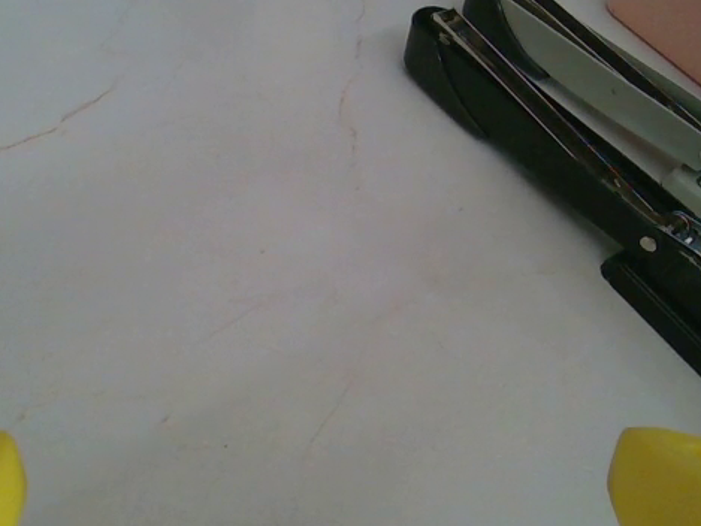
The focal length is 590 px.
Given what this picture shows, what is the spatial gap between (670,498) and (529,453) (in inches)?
4.52

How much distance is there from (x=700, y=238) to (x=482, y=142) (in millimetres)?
93

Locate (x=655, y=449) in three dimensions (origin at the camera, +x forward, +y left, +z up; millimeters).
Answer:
(87, -43, -26)

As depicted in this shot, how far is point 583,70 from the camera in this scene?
0.275 metres

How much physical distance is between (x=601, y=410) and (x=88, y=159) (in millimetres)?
210

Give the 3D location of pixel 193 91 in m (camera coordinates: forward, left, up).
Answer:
(0.252, 0.069, 0.076)

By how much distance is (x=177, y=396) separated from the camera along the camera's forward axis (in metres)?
0.182

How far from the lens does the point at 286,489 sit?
174mm

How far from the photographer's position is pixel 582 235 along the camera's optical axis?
0.812 ft

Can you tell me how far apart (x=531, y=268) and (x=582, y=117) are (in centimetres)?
9.6

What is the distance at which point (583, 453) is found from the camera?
0.649ft

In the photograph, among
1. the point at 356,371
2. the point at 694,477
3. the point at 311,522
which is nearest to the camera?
the point at 694,477

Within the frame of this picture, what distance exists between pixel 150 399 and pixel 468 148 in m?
0.169

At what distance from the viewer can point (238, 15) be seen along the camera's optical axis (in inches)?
11.23

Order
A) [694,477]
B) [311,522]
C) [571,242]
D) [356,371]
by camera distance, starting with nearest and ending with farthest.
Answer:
[694,477] < [311,522] < [356,371] < [571,242]

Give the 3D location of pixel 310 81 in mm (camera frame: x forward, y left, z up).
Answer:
(269, 19, 84)

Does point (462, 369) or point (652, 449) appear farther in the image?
point (462, 369)

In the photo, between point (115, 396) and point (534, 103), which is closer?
point (115, 396)

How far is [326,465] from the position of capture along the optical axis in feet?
0.591

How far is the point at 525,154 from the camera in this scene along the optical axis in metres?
0.250

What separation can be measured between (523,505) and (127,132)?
0.652ft

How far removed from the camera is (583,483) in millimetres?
192

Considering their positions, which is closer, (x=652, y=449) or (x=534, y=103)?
(x=652, y=449)
